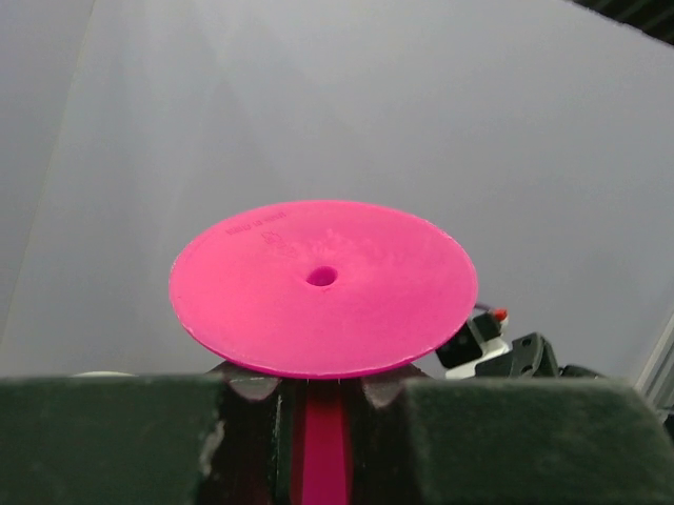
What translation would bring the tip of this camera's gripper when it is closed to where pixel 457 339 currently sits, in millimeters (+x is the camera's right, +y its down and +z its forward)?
(116, 56, 219)

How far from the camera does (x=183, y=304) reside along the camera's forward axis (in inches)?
3.61

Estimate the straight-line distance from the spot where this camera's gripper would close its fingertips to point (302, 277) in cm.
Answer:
4.7

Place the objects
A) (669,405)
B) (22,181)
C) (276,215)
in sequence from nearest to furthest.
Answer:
1. (276,215)
2. (669,405)
3. (22,181)

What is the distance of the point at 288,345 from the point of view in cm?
8.6

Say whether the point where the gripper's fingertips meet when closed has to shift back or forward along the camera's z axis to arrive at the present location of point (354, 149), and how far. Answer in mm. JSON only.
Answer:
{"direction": "forward", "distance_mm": 451}

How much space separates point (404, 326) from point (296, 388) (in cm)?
2.8

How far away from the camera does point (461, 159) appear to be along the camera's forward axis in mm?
590

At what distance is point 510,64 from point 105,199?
652 mm

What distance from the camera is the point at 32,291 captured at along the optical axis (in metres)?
0.73

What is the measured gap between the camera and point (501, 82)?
56.8 centimetres

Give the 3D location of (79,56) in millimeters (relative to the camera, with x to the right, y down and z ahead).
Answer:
(-401, -319, 653)

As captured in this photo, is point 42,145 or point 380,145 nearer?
point 380,145

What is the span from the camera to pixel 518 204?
59.5 cm

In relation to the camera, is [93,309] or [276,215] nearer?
[276,215]

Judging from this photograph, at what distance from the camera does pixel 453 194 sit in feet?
1.97

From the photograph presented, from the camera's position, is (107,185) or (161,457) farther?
(107,185)

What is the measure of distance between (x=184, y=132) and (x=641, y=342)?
0.77 metres

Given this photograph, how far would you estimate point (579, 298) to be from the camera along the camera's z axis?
23.98 inches

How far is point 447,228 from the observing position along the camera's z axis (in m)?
0.61

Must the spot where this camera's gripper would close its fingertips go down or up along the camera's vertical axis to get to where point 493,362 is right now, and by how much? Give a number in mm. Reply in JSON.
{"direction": "down", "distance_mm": 65}

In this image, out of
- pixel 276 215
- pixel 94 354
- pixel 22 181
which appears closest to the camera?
pixel 276 215

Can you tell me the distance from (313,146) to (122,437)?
0.60 m

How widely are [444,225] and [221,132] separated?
0.36 meters

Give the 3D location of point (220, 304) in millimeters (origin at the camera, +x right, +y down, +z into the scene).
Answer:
(-25, 11, 94)

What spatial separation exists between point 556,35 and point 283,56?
377 millimetres

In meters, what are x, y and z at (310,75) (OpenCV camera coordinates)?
(-0.028, -0.260, 0.592)
